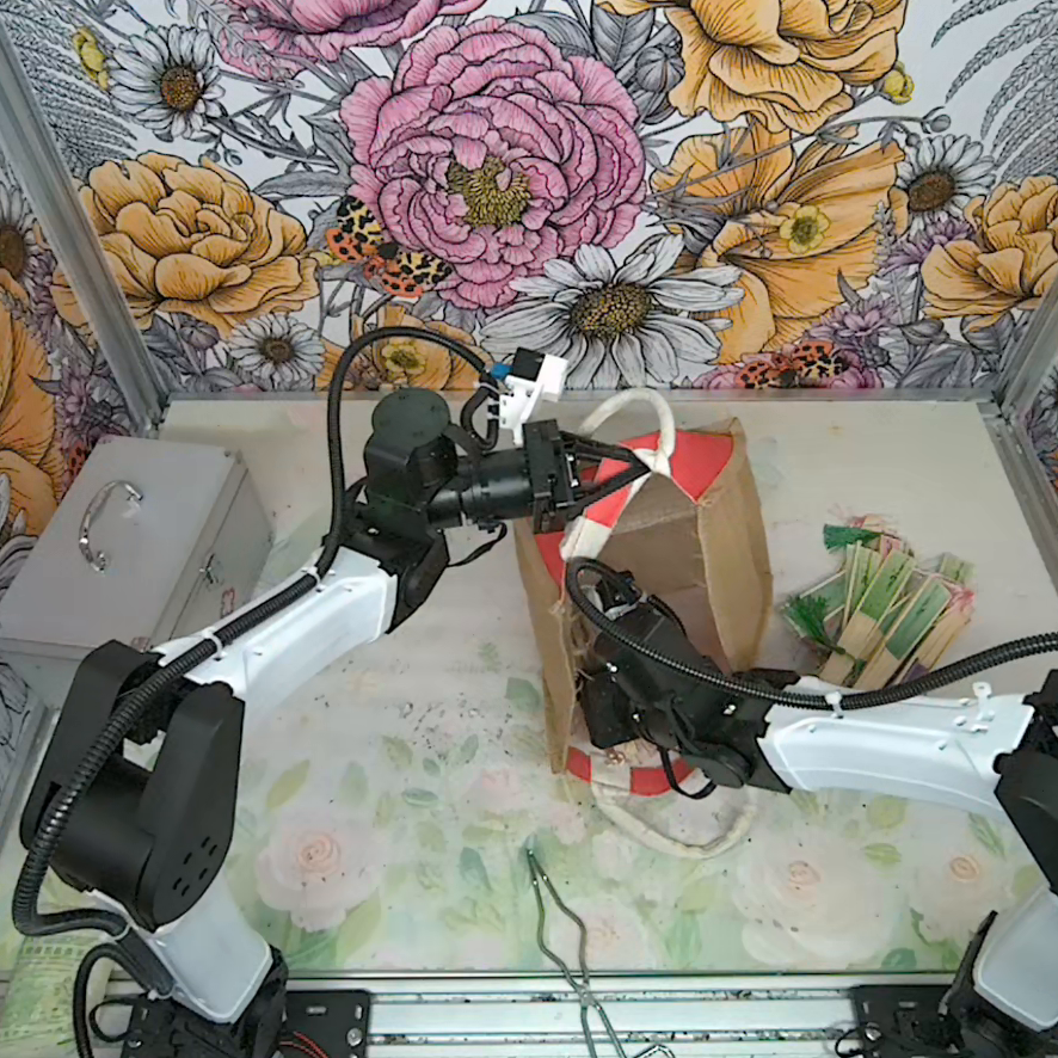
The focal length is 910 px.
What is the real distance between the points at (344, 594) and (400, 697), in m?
0.387
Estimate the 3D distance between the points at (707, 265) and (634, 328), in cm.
13.0
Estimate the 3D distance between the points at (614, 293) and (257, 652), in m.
0.751
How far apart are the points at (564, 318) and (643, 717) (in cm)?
59.2
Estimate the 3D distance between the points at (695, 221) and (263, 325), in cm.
56.6
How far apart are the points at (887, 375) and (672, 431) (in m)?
0.655
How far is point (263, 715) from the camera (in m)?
0.533
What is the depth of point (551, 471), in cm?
68.4
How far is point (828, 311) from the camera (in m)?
1.176
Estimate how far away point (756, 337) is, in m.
1.205
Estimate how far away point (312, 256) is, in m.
1.104
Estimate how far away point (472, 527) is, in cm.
72.0
